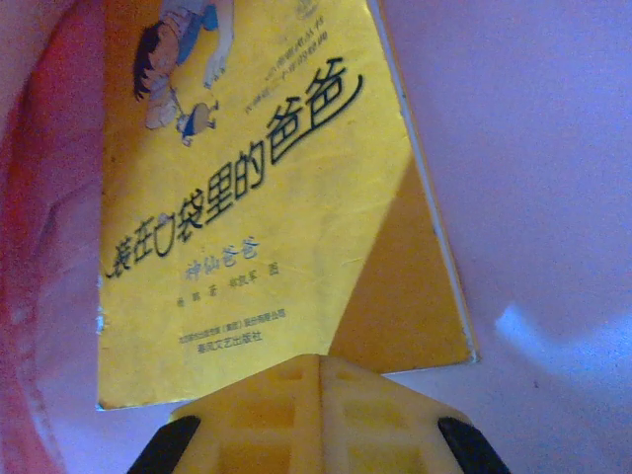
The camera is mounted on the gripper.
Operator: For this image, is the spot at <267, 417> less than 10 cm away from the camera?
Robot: yes
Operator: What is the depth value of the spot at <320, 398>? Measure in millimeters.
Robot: 70 mm
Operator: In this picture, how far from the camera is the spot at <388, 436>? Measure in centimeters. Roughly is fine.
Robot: 6 cm
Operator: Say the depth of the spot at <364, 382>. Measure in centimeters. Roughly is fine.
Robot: 8 cm
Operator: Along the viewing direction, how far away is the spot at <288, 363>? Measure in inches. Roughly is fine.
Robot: 3 in
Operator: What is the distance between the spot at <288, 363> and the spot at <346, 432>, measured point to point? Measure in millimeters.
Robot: 27 mm
